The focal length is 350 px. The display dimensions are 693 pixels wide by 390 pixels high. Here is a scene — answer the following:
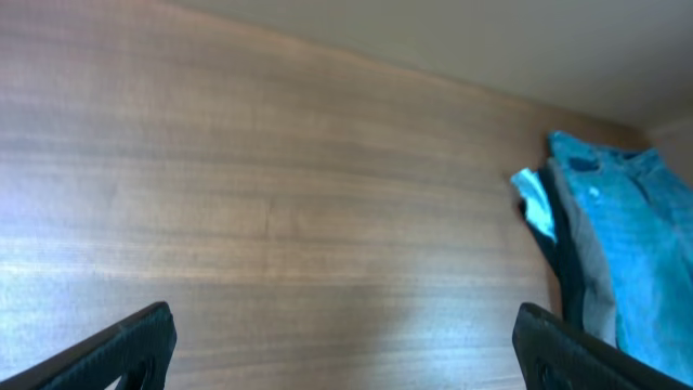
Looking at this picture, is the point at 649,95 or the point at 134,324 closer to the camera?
the point at 134,324

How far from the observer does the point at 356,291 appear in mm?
426

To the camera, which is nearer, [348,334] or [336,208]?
[348,334]

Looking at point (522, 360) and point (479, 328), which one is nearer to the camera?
point (522, 360)

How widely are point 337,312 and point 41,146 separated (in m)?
0.357

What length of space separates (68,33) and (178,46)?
0.117 m

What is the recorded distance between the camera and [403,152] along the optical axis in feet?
1.774

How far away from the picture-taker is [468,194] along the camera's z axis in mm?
560

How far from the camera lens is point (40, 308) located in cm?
30.6

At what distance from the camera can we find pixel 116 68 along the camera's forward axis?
0.417 meters

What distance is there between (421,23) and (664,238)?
0.589 meters

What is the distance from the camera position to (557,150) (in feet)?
2.197

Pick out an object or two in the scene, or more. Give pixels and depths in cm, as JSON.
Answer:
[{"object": "jeans", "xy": [627, 238], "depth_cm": 61.6}, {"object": "pale-blue garment", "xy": [533, 203], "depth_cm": 58.2}]

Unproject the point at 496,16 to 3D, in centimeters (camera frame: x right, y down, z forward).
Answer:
(22.7, -27.3, 53.2)

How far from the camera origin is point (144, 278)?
1.132 ft

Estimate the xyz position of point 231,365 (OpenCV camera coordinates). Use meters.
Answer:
(-0.116, 0.168, 0.346)

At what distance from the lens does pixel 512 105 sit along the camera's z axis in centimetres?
70.1

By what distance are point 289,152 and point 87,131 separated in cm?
22.4
